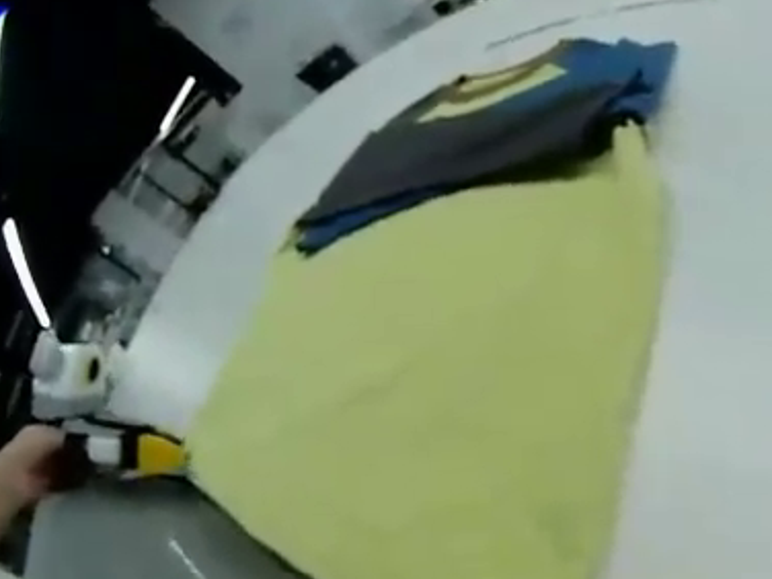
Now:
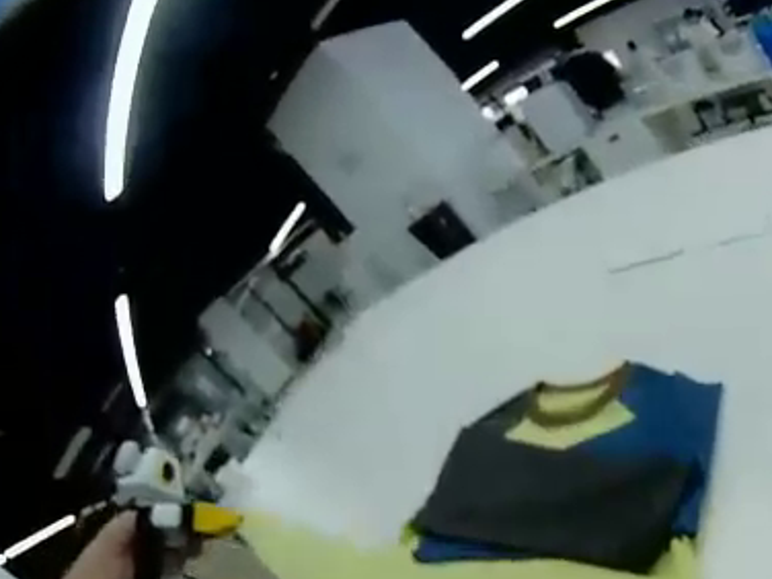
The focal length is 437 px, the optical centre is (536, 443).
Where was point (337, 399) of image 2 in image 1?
[202, 249]
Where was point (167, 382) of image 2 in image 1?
[68, 294]
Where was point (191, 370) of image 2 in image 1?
[92, 274]
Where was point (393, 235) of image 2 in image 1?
[281, 84]
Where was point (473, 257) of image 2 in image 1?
[350, 80]
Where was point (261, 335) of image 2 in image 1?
[156, 219]
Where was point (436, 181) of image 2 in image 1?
[328, 25]
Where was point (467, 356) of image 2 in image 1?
[314, 161]
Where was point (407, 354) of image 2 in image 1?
[266, 182]
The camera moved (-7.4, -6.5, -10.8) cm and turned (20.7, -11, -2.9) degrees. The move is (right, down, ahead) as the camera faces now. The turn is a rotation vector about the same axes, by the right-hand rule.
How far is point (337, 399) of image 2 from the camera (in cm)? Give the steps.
Same point in image 1: (202, 249)
Lens distortion: too large to triangulate
Estimated depth: about 113.7 cm
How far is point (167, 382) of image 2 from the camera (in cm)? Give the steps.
Same point in image 1: (68, 294)
Lens distortion: too large to triangulate
Estimated depth: about 469.9 cm
